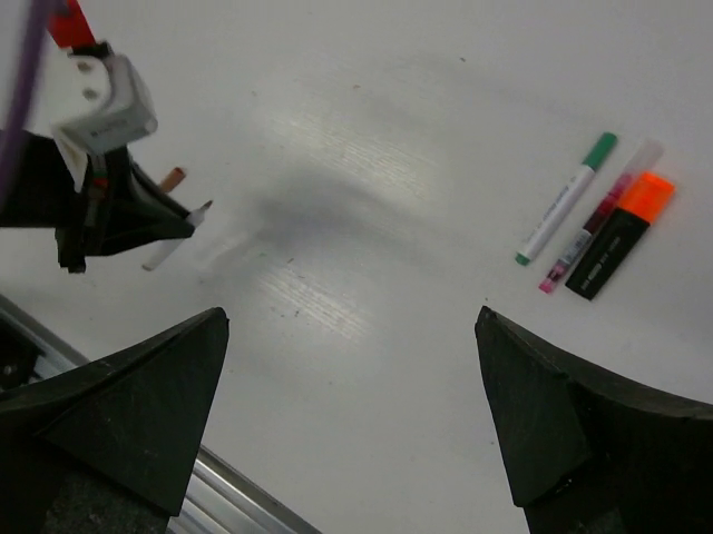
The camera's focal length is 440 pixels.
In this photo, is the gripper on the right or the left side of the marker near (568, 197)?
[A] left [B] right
A
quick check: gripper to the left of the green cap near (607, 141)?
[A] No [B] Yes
B
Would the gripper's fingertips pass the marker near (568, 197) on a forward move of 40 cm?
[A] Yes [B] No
A
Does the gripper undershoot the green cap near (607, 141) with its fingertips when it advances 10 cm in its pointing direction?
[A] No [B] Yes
B
